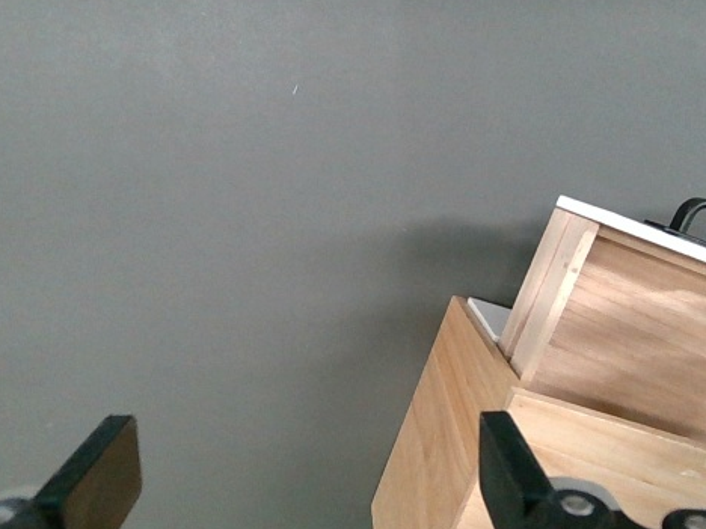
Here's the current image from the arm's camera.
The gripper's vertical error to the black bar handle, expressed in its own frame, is 5.6cm up.
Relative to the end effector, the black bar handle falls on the right.
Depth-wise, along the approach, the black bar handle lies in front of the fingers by 26.1cm.
